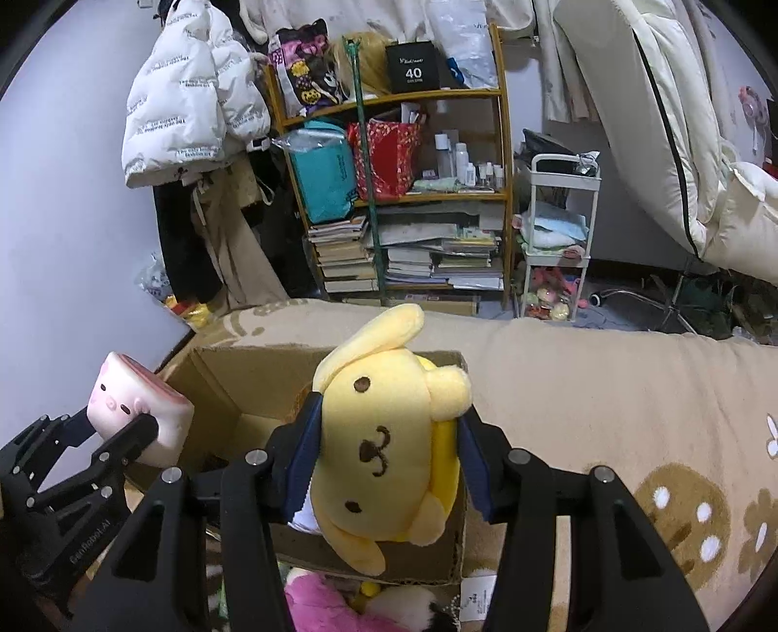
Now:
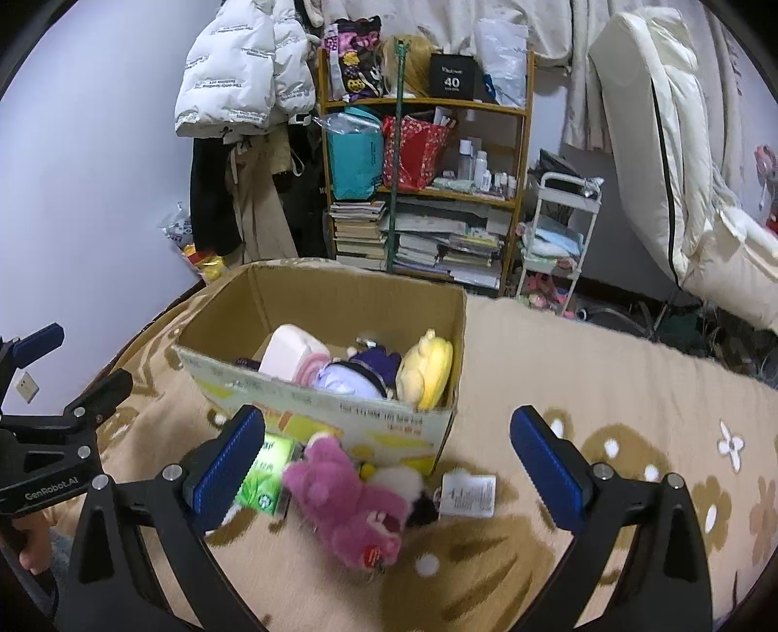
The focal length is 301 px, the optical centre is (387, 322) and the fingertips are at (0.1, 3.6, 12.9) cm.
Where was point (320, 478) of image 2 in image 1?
[304, 625]
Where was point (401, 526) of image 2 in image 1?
out of view
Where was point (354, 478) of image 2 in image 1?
[346, 618]
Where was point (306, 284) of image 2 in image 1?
[257, 364]
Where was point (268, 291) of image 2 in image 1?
[220, 371]
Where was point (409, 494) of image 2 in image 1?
[417, 625]
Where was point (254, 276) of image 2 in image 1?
[199, 360]
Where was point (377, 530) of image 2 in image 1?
out of view
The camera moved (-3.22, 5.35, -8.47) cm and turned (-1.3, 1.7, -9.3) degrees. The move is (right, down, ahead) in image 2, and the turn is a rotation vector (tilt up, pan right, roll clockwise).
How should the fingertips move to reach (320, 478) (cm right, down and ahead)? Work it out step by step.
In image 1: (304, 625)
Lens distortion: too large to triangulate
Estimated depth ≈ 18.6 cm
Right of the camera ≈ -4.7 cm
Down from the camera ≈ 11.0 cm
Offset = (right, down, depth) - fingertips = (-4.7, 11.0, 18.6) - (0.1, 3.6, 12.9) = (-4.8, 7.4, 5.7) cm
Between the fingers? no
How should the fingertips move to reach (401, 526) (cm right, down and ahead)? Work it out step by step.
In image 1: out of view, so can't triangulate
Estimated depth ≈ 18.7 cm
Right of the camera ≈ 1.0 cm
Down from the camera ≈ 15.3 cm
Offset = (right, down, depth) - fingertips = (1.0, 15.3, 18.7) - (0.1, 3.6, 12.9) = (0.9, 11.7, 5.8) cm
Between the fingers? no
